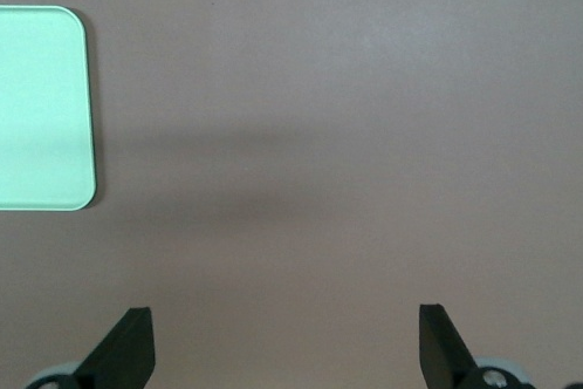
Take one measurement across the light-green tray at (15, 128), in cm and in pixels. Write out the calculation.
True size ≈ 26.7 cm
Opposite edges: (16, 6), (16, 209)
Size in the image = 209 - 6 = 203 px
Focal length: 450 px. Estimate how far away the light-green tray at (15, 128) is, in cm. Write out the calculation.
Distance = focal length * true size / size in the image = 450 * 26.7 / 203 = 59.2 cm
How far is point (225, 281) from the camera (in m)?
0.629
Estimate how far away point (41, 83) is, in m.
0.584
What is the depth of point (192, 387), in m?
0.655
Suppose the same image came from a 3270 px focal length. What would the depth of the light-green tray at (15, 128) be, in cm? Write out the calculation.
Distance = focal length * true size / size in the image = 3270 * 26.7 / 203 = 430.1 cm
